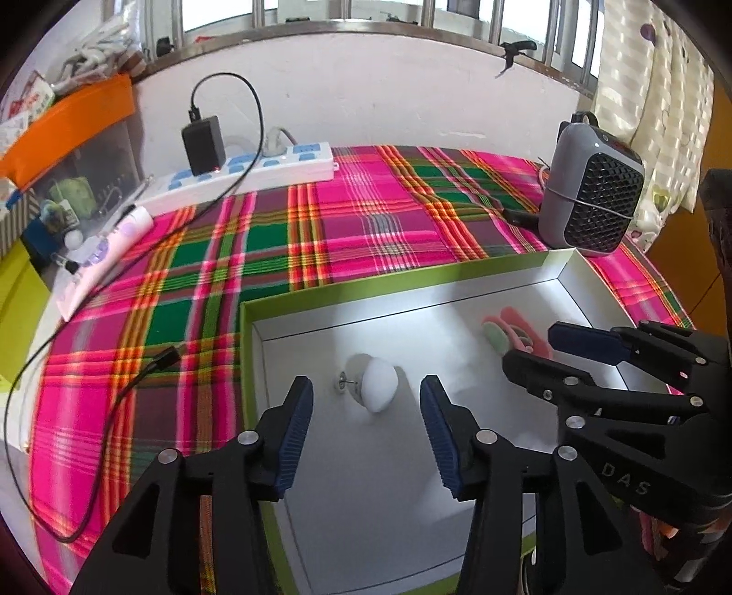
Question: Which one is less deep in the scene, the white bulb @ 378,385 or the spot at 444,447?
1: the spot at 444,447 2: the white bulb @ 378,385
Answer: 1

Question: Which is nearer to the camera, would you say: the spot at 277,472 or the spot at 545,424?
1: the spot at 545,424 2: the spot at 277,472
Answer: 2

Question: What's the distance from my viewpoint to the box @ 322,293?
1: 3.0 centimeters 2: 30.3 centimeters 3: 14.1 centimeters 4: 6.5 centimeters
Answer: 3

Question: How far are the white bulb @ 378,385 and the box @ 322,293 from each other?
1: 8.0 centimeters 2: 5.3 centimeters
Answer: 2

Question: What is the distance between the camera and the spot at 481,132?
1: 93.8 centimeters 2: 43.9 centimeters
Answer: 2

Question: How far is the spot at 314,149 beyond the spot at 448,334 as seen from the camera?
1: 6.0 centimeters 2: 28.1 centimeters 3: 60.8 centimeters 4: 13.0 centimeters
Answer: 4

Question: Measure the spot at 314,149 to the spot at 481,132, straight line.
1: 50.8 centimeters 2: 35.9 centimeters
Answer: 2

